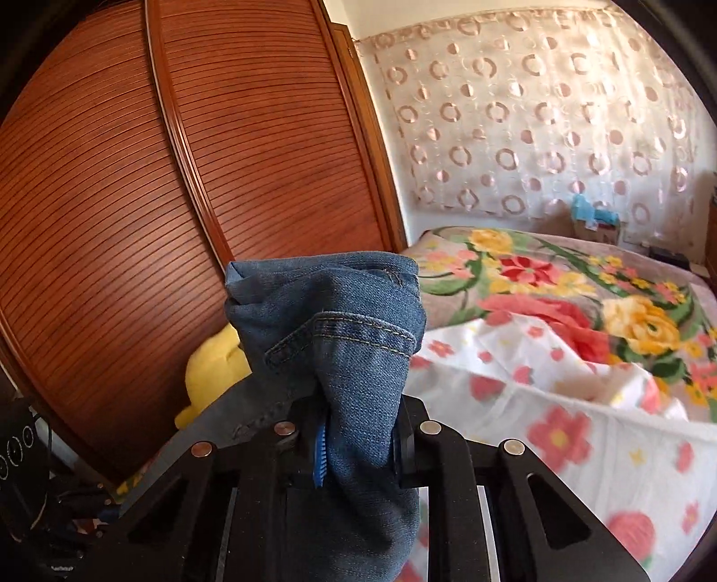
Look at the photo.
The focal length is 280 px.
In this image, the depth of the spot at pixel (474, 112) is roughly 4.3 ft.
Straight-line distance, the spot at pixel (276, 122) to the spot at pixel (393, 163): 4.6 ft.
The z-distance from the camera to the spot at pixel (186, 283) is 2.1 ft.
